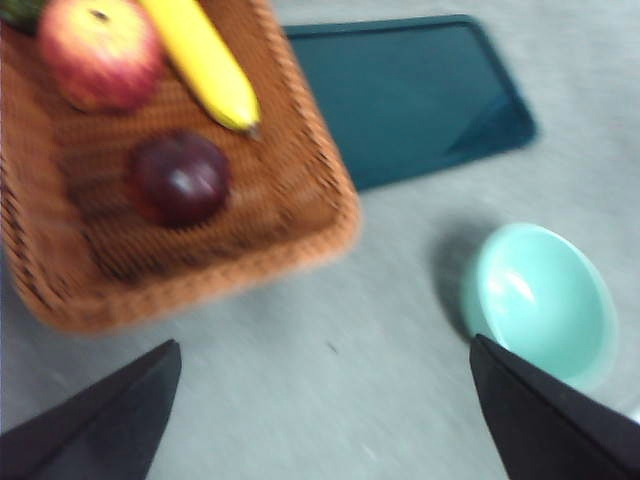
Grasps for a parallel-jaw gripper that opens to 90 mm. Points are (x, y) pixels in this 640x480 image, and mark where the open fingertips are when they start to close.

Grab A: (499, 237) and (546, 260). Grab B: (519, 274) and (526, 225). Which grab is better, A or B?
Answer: B

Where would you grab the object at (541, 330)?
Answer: [[446, 248], [497, 271]]

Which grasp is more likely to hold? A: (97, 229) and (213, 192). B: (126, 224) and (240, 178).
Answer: B

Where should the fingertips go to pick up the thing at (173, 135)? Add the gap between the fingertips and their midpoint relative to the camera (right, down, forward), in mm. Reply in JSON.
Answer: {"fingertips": [[104, 174], [243, 203]], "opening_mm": 83, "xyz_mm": [-93, -32, 283]}

